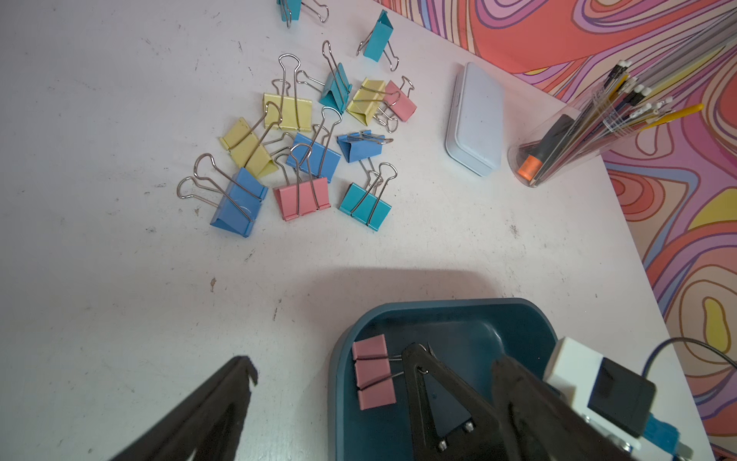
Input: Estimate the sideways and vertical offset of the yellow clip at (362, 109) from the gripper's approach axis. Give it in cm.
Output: The alignment correction needed for the yellow clip at (362, 109) in the gripper's own frame is 1 cm to the left and 6 cm up.
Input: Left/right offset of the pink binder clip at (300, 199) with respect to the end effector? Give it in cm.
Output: About 7 cm to the left, I think.
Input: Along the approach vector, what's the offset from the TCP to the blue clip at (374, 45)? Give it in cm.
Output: Around 38 cm to go.
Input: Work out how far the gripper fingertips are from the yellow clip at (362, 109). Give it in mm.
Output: The fingertips are 298 mm from the yellow clip at (362, 109).
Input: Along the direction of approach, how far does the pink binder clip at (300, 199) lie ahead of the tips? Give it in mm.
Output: Roughly 182 mm.
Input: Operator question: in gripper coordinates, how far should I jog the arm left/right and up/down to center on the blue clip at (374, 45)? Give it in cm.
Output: Aligning the claw with the blue clip at (374, 45) in the end effector's frame takes 1 cm to the right and 14 cm up.
